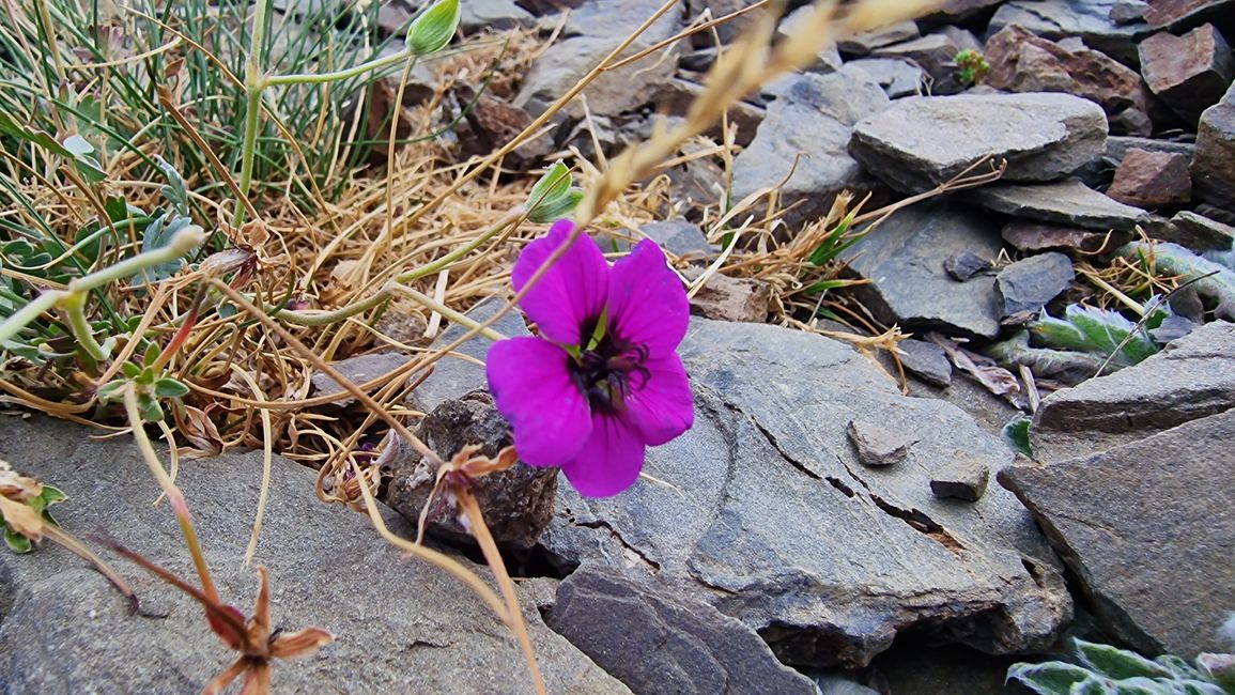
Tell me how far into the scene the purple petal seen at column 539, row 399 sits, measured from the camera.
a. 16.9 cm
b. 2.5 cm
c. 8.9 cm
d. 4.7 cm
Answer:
a
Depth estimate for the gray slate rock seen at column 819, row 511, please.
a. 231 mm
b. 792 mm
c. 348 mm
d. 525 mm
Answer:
a
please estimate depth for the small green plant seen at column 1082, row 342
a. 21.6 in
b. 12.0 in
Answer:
b
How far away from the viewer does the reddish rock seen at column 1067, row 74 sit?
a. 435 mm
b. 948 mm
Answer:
a
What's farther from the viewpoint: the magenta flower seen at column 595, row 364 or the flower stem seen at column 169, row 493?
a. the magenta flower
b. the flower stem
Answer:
a
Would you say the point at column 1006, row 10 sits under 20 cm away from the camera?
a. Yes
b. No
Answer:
b
